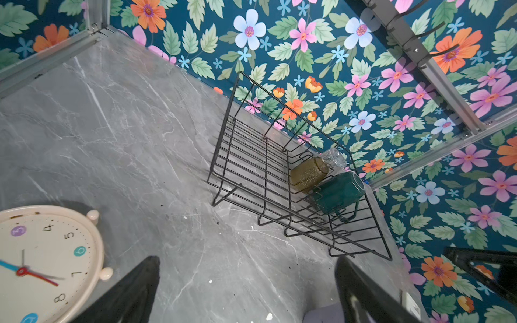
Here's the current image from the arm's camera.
Which side should I shove the cream round clock from, left or right, so it slides out of the frame across the more distant side edge?
left
When the cream round clock is dragged toward the photo's centre, which side of it trails, right or left?
left
